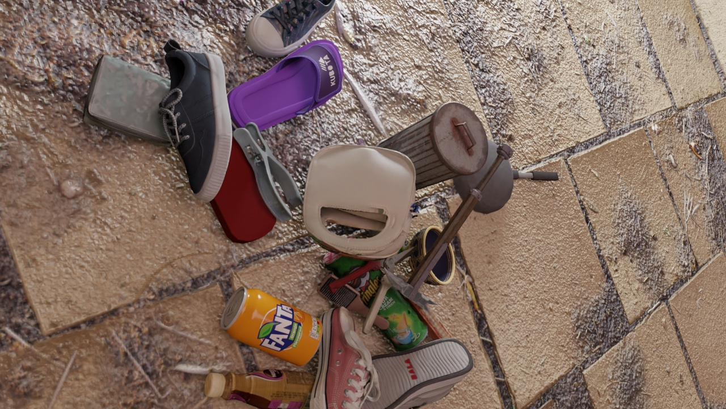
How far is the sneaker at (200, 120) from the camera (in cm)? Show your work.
Edges: (177, 43), (199, 199)
True size across the line of sight ≈ 22.4 cm
Apparent size = √((199 - 177)² + (199 - 43)²) = 158 px
Focal length ≈ 520 px
Distance from the camera = focal length × true size / apparent size = 520 × 22.4 / 158 = 73.7 cm
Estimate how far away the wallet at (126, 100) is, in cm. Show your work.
Edges: (83, 116), (169, 142)
True size across the line of sight ≈ 13.2 cm
Apparent size = √((169 - 83)² + (142 - 116)²) = 90 px
Distance from the camera = focal length × true size / apparent size = 520 × 13.2 / 90 = 76.3 cm
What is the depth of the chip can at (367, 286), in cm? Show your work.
Edges: (328, 252), (419, 344)
True size across the line of sight ≈ 22.7 cm
Apparent size = √((419 - 328)² + (344 - 252)²) = 129 px
Distance from the camera = focal length × true size / apparent size = 520 × 22.7 / 129 = 91.5 cm
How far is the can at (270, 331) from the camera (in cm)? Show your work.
Edges: (226, 304), (318, 348)
True size across the line of sight ≈ 15.5 cm
Apparent size = √((318 - 226)² + (348 - 304)²) = 102 px
Distance from the camera = focal length × true size / apparent size = 520 × 15.5 / 102 = 79.0 cm
